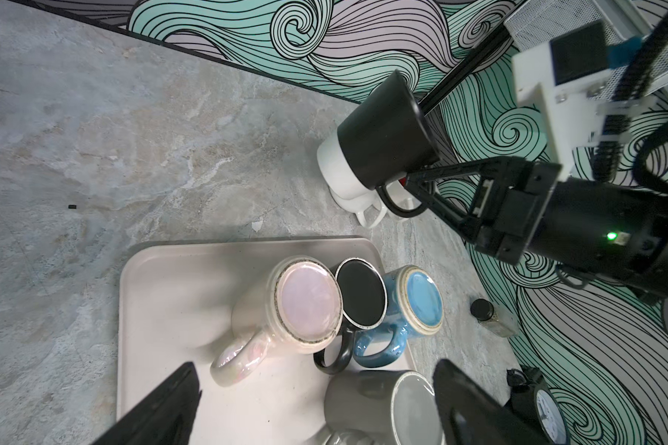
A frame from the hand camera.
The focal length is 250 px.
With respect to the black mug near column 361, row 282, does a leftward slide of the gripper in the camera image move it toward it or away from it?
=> Away from it.
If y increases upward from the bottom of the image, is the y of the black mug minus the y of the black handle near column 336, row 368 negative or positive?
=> Positive.
